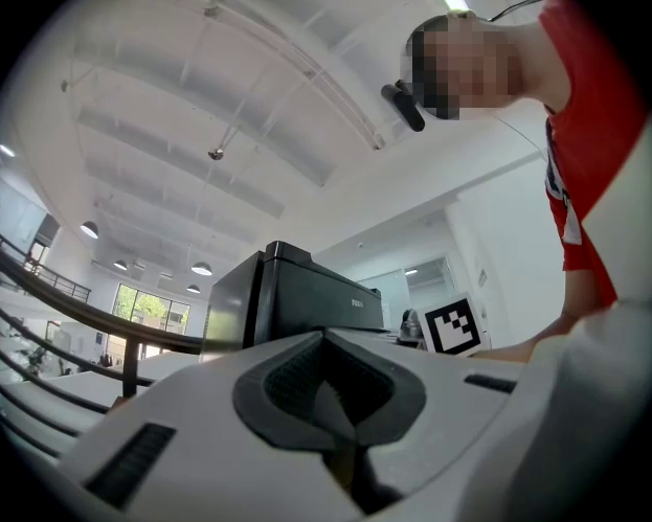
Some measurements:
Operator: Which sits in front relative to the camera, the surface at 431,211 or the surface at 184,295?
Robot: The surface at 431,211.
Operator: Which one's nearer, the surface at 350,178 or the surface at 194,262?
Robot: The surface at 350,178.
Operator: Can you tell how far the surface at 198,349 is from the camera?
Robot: 0.5m.
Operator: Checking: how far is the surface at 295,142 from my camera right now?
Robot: 2.1m.
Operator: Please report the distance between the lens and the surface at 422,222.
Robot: 3.2m.
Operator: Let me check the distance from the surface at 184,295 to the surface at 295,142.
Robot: 7.4m.
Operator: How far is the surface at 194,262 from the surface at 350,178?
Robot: 6.2m.
